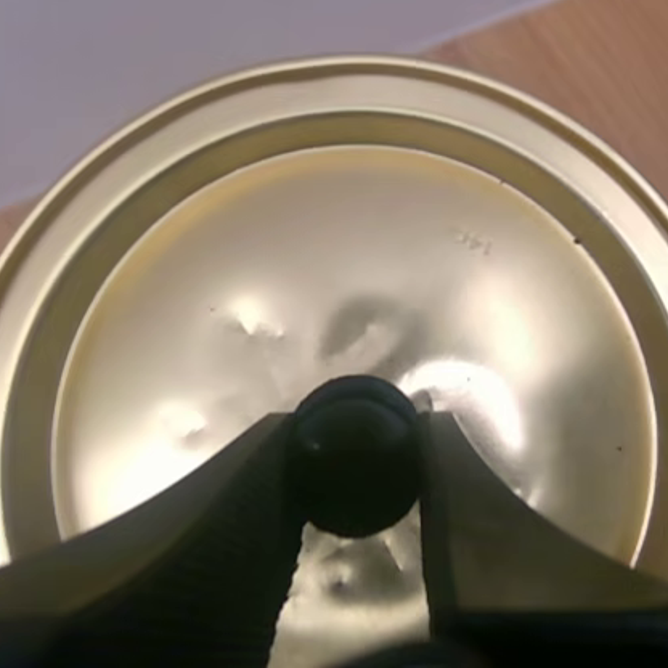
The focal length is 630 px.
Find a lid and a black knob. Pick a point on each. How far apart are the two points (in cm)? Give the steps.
Lid: at (307, 222), depth ≈ 14.3 cm
Black knob: at (354, 450), depth ≈ 11.1 cm
Offset in the image plane ≈ 4.6 cm
Depth offset = 14.3 - 11.1 = 3.2 cm
Straight-line distance = √(offset in the image plane² + depth offset²) = √(4.6² + 3.2²) = 5.6 cm
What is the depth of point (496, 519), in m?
0.073
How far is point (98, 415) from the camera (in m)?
0.136
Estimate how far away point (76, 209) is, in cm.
13.3
